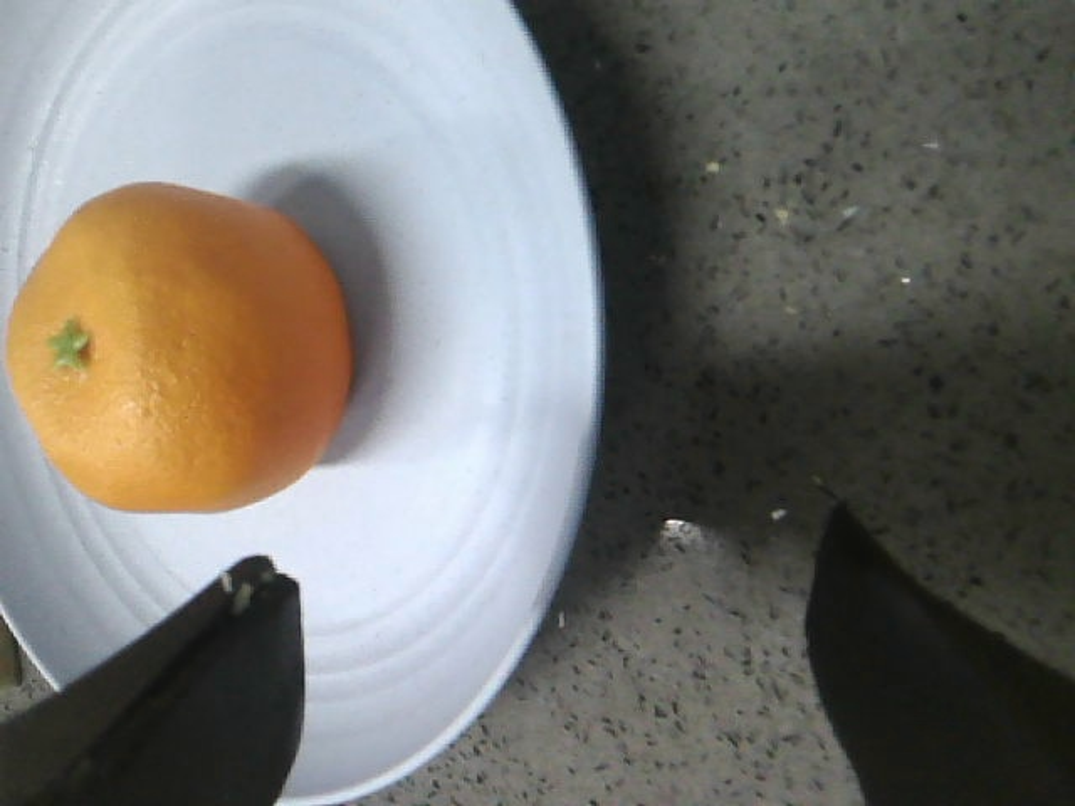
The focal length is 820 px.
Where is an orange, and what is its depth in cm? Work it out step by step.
Location: (180, 345)
Endpoints: (179, 187), (179, 509)
Apparent size = 509 - 187 = 322 px
Actual size ≈ 6.6 cm
Distance from the camera = focal length × actual size / apparent size = 820 × 6.6 / 322 = 16.8 cm
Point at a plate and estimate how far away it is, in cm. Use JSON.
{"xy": [397, 125], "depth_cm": 19.1}
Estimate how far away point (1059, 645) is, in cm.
14.0
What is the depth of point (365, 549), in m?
0.21
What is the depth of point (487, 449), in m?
0.19
